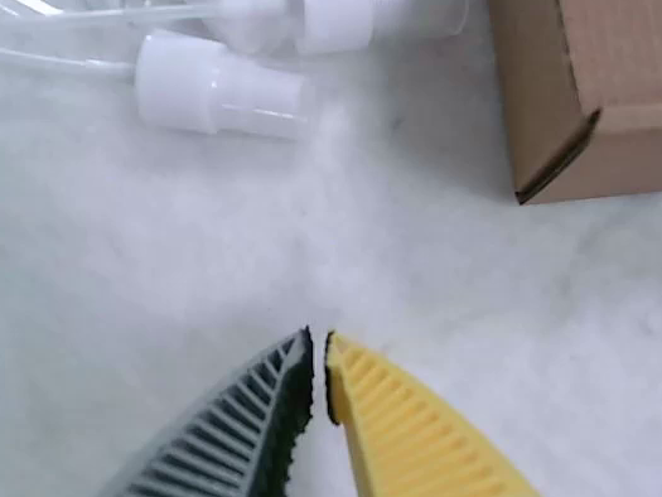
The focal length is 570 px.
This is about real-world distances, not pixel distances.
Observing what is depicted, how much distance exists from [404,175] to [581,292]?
5.7cm

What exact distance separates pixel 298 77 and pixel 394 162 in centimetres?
3.4

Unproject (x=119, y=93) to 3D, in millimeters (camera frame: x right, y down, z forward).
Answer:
(-60, -43, 163)

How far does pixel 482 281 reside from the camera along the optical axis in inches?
5.94

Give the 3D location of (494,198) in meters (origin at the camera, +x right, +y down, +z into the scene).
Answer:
(0.045, -0.014, 0.153)

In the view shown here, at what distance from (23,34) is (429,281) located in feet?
0.442

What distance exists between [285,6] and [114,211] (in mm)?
73

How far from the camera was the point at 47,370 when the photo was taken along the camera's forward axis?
157 millimetres

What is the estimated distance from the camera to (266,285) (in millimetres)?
155

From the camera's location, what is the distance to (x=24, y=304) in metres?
0.159

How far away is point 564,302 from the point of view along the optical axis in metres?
0.150

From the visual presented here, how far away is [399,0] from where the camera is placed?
0.148 metres

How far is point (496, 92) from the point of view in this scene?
0.158m

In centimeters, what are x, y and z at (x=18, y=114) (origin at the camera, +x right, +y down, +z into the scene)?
(-8.9, -3.8, 16.6)

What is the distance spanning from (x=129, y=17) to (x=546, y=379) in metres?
0.150

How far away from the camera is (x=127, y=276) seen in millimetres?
158

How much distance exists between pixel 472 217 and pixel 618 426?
0.065m

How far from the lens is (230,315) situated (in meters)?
0.154
